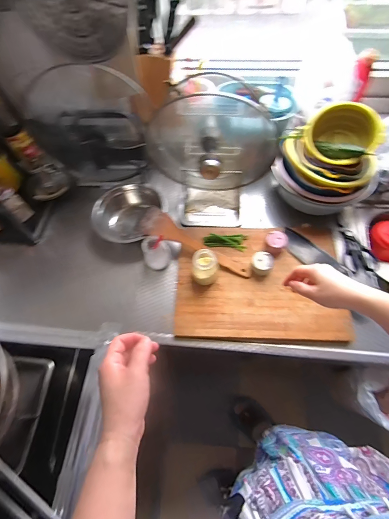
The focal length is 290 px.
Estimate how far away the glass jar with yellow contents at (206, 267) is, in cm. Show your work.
Endpoints: (205, 248), (205, 286)
Physical size ≈ 8.9 cm
Size in pixels = 286 - 248 = 38 px
Depth = focal length × physical size / size in pixels = 290 × 8.9 / 38 = 67.9 cm
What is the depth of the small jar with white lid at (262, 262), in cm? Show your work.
Endpoints: (262, 251), (262, 276)
Physical size ≈ 6.3 cm
Size in pixels = 276 - 251 = 25 px
Depth = focal length × physical size / size in pixels = 290 × 6.3 / 25 = 73.1 cm
